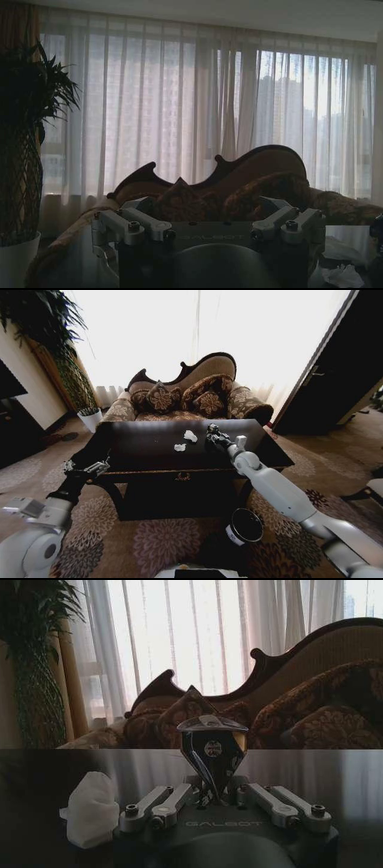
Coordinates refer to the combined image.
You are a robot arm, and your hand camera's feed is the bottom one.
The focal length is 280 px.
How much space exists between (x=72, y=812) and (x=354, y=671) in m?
1.330

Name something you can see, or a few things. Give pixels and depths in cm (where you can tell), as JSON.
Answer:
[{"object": "paper wad", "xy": [94, 808], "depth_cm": 25.4}, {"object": "dark shiny crushed can", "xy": [212, 747]}]

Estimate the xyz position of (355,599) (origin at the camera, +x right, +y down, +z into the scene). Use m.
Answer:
(1.169, -0.886, 1.908)

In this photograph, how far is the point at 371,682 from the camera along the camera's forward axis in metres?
1.193

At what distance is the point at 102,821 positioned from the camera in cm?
24.6

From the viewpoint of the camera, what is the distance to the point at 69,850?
24.3 cm

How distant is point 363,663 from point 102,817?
1347 millimetres

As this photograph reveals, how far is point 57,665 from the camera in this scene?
2.337 meters

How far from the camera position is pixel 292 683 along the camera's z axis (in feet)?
4.891

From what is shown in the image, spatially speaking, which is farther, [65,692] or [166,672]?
[65,692]

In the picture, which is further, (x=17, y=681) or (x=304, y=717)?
(x=17, y=681)

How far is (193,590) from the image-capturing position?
219.4 cm

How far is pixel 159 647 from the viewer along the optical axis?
7.831ft

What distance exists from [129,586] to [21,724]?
4.564 feet

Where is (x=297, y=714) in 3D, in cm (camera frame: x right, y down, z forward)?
(50.4, -4.6, 130.8)

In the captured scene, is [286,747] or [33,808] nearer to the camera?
[33,808]

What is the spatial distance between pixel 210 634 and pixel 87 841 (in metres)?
2.181

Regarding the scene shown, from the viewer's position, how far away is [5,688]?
2.596 meters
